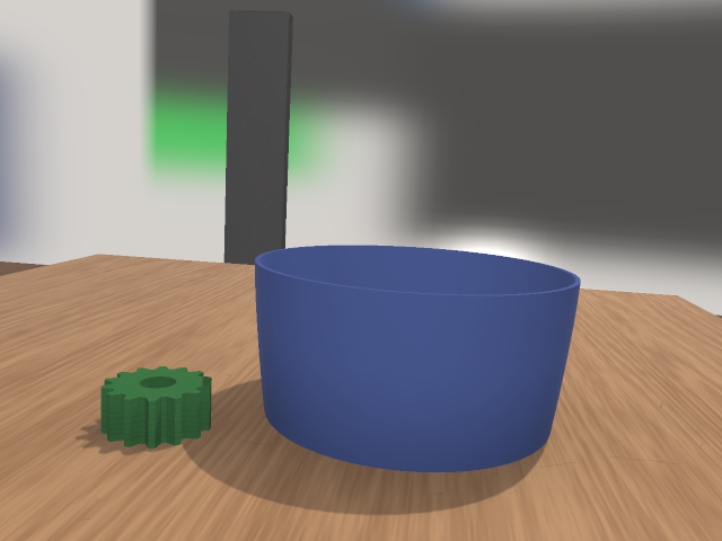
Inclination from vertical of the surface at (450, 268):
3 degrees
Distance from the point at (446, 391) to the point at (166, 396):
104 millimetres
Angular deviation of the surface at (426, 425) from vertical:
6 degrees
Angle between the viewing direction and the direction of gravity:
81 degrees
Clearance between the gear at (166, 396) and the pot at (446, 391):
21 millimetres
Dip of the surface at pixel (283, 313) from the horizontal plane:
86 degrees
